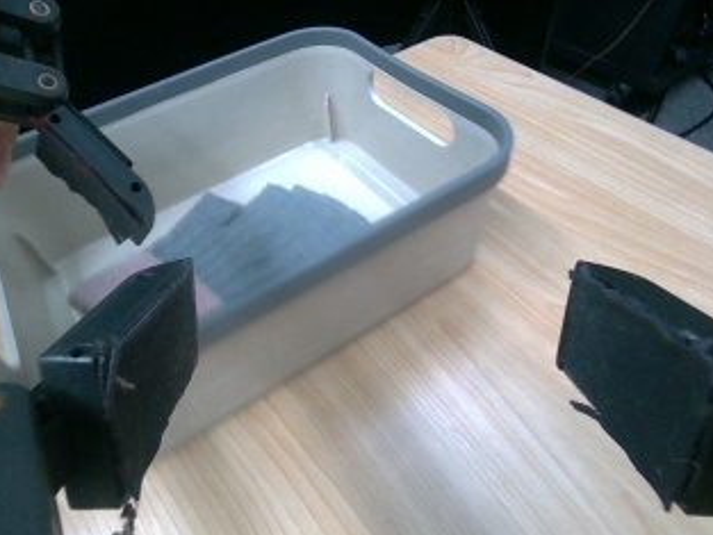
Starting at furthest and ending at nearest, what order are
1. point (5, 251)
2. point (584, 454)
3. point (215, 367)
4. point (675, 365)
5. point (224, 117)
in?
point (224, 117), point (5, 251), point (584, 454), point (215, 367), point (675, 365)

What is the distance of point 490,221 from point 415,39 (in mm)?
1125

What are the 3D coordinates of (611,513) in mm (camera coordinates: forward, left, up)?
(216, -109, -105)

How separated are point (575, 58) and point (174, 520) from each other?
59.51 inches

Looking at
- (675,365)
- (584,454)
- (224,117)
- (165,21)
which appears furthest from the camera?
(165,21)

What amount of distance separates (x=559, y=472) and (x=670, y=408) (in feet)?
0.591

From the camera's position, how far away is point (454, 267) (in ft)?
0.960

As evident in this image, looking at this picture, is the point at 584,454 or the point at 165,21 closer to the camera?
the point at 584,454

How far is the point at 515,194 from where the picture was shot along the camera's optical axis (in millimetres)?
351

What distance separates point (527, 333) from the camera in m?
0.277

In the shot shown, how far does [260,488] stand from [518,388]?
0.136 metres

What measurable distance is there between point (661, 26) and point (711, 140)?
0.332 meters

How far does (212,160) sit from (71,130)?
22.2cm

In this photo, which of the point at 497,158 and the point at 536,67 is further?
the point at 536,67

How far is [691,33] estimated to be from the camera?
134.6 cm

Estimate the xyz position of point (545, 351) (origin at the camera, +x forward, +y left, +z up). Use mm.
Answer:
(269, -100, -45)

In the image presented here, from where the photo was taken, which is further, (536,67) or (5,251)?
(536,67)

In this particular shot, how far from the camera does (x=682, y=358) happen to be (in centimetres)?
6.8

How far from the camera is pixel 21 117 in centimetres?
13.7

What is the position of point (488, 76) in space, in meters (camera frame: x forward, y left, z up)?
(0.458, -0.120, 0.175)

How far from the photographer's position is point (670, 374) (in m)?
0.071

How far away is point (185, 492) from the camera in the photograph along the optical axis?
22.9 cm

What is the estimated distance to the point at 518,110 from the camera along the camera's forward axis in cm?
41.8
